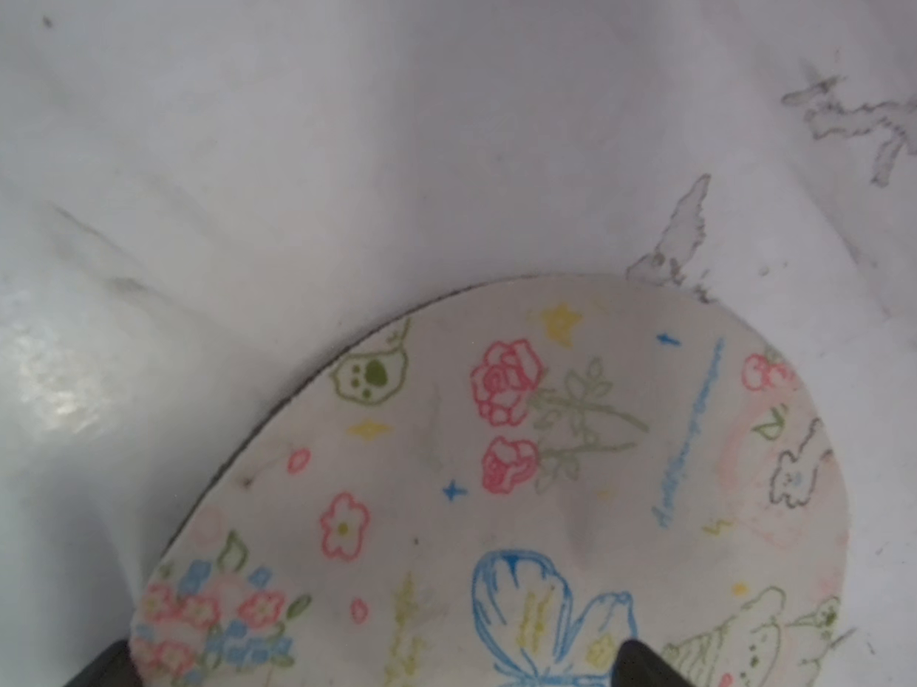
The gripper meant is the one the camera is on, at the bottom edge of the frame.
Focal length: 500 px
Question: Need the left-right offset of the rose coaster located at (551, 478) wrt the fingertips.
a. 0.034 metres right b. 0.034 metres left
Answer: a.

Question: distance camera the rose coaster
a. 0.103 metres b. 0.051 metres
Answer: a.

Question: The rose coaster - up or down from the gripper axis in the wrist image?
a. up b. down
Answer: a.

